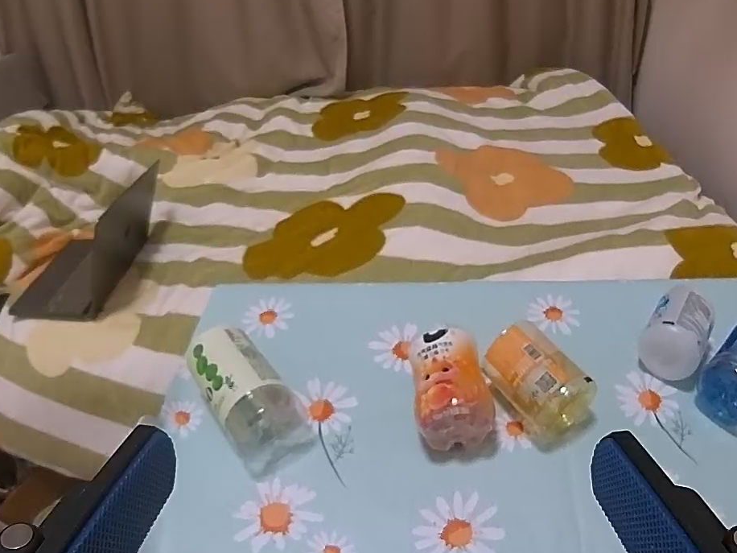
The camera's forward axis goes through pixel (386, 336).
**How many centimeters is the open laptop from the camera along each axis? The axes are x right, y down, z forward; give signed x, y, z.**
(-49.1, -4.3, 75.4)

